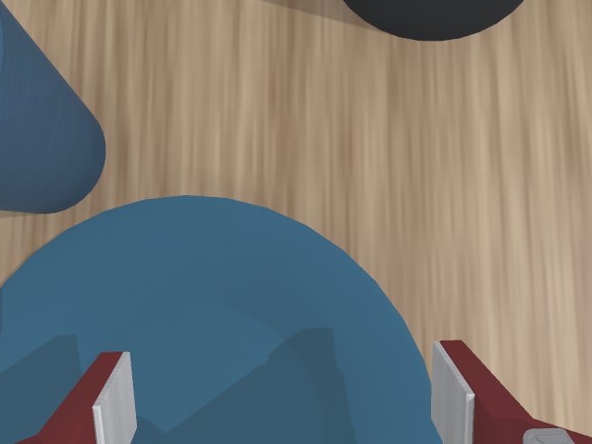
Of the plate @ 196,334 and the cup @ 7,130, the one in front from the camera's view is the cup.
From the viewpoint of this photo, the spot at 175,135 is 22.2 cm away.
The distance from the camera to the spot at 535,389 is 20.1 cm.
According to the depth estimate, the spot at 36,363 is 20.2 cm from the camera.
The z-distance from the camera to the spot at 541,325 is 20.4 cm.
